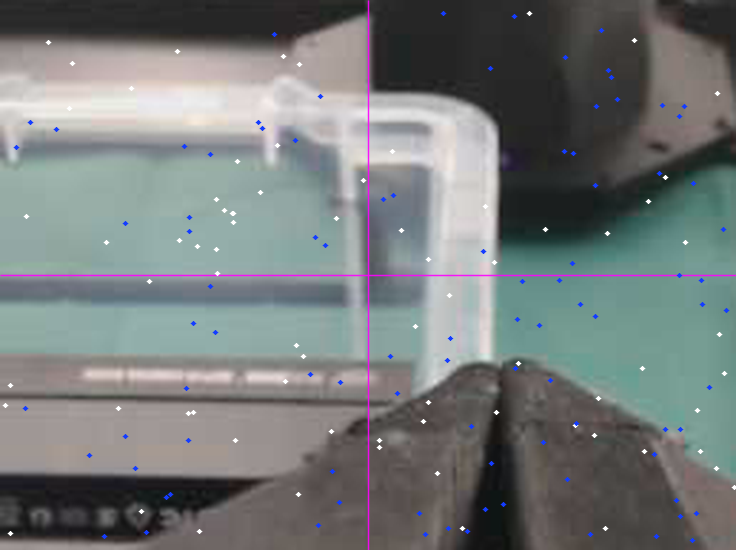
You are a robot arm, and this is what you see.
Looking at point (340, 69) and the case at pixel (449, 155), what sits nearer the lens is the case at pixel (449, 155).
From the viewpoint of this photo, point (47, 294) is fifty-three centimetres away.
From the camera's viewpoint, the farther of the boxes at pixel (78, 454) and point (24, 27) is point (24, 27).
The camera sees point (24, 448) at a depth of forty-five centimetres.
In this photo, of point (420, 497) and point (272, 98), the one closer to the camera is point (420, 497).
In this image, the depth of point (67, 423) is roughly forty-six centimetres.
